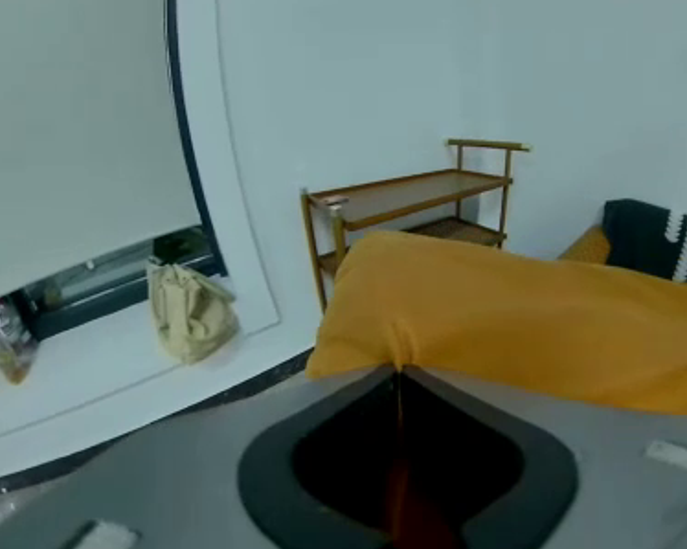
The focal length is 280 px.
1. how much behind the spot at (175, 153) is the spot at (408, 228)
about 0.332 meters
2. What is the distance between the camera and the spot at (585, 191)?
about 0.716 meters
3. Estimate how far from the lens the spot at (197, 307) is.
about 0.713 meters
4. Quick one: depth of the spot at (559, 74)?
about 0.613 meters
5. Depth check: is the spot at (315, 94) in front of the spot at (509, 179) from the camera's point of view? Write 1 for yes and 0 for no.
1
